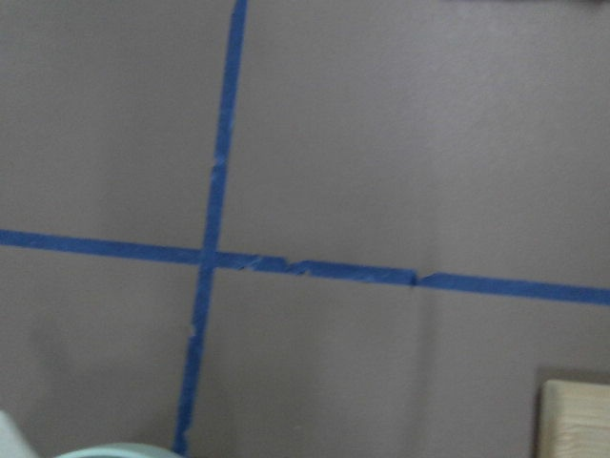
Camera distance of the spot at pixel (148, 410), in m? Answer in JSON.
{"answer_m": 0.265}
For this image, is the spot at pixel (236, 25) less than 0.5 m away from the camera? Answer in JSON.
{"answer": true}
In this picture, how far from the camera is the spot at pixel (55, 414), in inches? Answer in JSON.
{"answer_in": 10.5}
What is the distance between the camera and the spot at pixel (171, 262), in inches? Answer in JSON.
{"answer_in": 10.8}
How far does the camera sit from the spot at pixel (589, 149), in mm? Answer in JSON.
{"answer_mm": 270}
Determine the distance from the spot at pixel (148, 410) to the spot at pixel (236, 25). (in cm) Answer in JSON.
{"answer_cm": 25.1}
